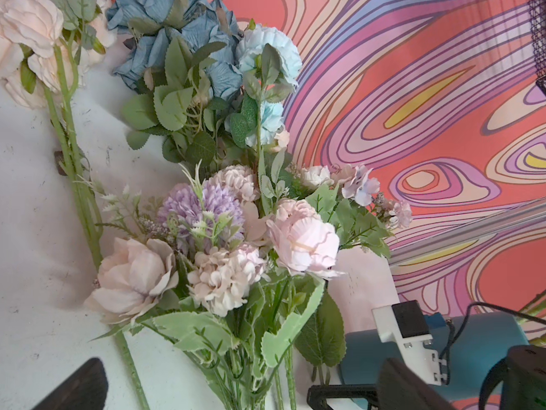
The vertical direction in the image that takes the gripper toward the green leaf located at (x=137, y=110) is up.
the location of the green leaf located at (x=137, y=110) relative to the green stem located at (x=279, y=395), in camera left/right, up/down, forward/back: 5.4 inches to the left, 10.6 inches up and 1.6 inches back
